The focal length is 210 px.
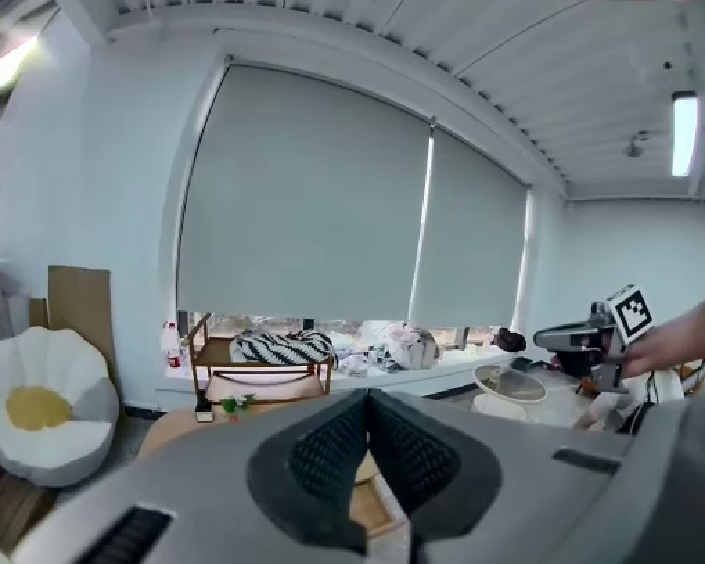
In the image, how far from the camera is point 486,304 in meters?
2.078

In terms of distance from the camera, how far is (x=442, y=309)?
1861 mm

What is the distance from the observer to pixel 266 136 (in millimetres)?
1211

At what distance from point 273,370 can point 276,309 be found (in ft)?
1.321

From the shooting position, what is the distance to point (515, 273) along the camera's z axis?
2219 mm

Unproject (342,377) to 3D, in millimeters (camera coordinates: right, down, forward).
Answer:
(-74, 673, 1395)

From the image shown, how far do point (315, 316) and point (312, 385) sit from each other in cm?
49.1

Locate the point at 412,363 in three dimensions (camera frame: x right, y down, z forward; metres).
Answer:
(0.471, 0.654, 1.559)

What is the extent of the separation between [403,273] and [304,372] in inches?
41.78

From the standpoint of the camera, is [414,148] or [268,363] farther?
[414,148]

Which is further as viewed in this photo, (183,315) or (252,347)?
(183,315)

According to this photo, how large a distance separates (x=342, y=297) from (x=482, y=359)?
1658 mm

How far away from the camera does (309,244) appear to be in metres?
1.407

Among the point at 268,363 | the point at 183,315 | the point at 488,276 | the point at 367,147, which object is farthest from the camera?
the point at 488,276

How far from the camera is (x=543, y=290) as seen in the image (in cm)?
209.6

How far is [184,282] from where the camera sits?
117.2 centimetres

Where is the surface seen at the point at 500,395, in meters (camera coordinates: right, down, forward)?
(1.016, 0.786, 1.134)

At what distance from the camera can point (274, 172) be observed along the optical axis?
126.8cm

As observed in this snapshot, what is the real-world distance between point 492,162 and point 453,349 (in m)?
2.158

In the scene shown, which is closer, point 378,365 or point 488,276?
point 378,365

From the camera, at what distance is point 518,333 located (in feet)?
7.348

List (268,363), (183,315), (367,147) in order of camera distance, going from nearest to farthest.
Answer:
(268,363) < (183,315) < (367,147)

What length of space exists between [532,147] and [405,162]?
1789 mm
